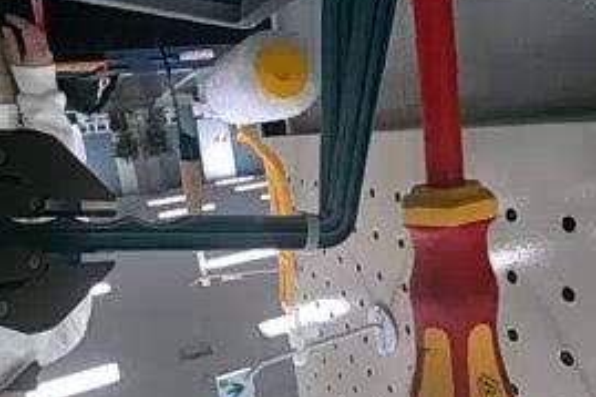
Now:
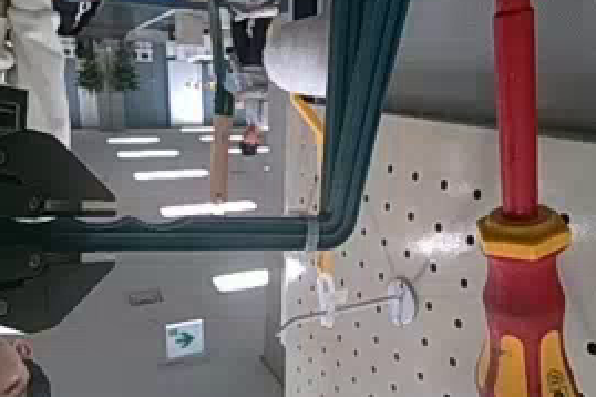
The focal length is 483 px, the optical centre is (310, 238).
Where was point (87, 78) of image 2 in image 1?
[123, 148]
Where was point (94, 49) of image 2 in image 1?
[126, 121]
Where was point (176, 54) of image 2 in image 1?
[202, 113]
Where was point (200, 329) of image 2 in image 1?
[249, 378]
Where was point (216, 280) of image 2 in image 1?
[261, 326]
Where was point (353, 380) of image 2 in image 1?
out of view
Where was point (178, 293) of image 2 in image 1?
[225, 344]
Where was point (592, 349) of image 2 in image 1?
[567, 359]
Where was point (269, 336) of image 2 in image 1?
hidden
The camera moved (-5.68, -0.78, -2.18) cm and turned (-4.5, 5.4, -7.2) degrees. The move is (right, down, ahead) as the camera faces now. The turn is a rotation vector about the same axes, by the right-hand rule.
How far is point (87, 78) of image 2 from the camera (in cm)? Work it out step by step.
In image 1: (123, 148)
Lens distortion: small
Corrected for the turn = (123, 148) rotated by (4.5, -5.4, 7.2) degrees = (80, 76)
Parallax in x = 80 − 87 = -7 px, too small to triangulate
Depth by eye ≈ 494.6 cm
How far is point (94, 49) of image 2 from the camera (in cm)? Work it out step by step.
In image 1: (126, 121)
Lens distortion: small
Corrected for the turn = (126, 121) rotated by (4.5, -5.4, 7.2) degrees = (86, 47)
Parallax in x = 86 − 94 = -8 px, too small to triangulate
Depth by eye ≈ 511.0 cm
